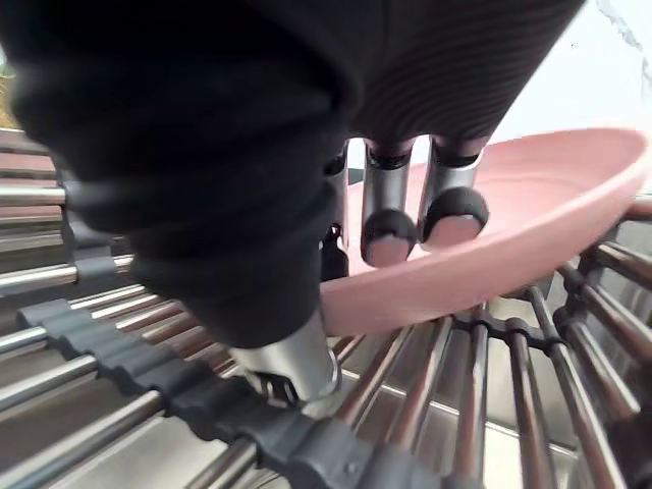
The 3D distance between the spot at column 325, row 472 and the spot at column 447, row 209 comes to 9.1 centimeters.
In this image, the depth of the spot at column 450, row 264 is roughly 7.8 centimeters.
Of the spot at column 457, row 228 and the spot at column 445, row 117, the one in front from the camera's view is the spot at column 445, row 117.
